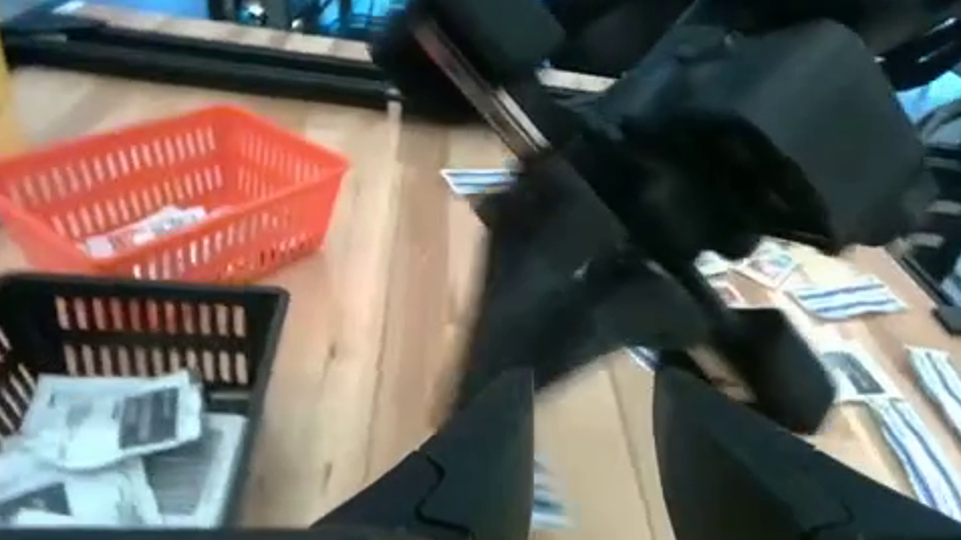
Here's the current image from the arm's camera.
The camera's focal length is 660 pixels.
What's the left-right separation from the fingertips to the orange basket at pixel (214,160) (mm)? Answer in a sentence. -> The left/right gap between the gripper fingers and the orange basket at pixel (214,160) measures 222 mm to the left.
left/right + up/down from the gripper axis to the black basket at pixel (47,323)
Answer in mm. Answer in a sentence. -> In the tool frame, pointing the fingers straight at the black basket at pixel (47,323) calls for a shift of 217 mm to the left and 51 mm down.
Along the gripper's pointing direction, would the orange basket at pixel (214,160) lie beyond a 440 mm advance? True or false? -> false
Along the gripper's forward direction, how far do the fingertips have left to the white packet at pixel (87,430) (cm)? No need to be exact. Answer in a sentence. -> Only counting the approach direction, the white packet at pixel (87,430) is forward of the fingertip plane by 12 cm.
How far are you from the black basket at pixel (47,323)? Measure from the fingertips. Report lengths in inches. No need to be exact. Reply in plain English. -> Straight-line range from the fingertips to the black basket at pixel (47,323): 11 in.
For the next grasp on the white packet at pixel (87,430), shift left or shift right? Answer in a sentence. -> Relative to the gripper, the white packet at pixel (87,430) is on the left.
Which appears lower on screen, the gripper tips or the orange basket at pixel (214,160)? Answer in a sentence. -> The gripper tips are lower in the photo.
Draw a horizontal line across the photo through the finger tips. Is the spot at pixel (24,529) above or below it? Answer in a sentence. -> The spot at pixel (24,529) appears below the finger tips in the photo.
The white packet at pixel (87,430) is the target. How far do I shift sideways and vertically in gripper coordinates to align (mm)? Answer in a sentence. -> To center the white packet at pixel (87,430) on the tool axis, the gripper moves 187 mm to the left and 84 mm down.
